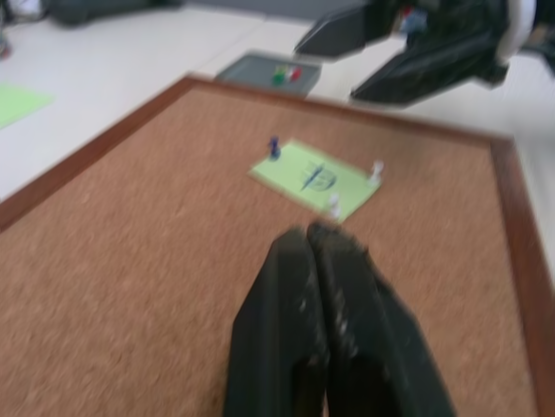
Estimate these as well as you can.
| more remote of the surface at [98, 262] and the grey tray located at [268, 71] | grey tray located at [268, 71] |
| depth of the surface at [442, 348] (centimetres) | 15.6 |
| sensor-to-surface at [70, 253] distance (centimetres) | 18.6 |
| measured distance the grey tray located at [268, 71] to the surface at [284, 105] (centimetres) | 10.2 |
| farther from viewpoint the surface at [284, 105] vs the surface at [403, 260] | surface at [284, 105] |
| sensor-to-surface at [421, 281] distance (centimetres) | 18.3 |
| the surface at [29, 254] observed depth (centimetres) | 18.5 |
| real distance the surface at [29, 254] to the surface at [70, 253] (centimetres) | 2.0 |
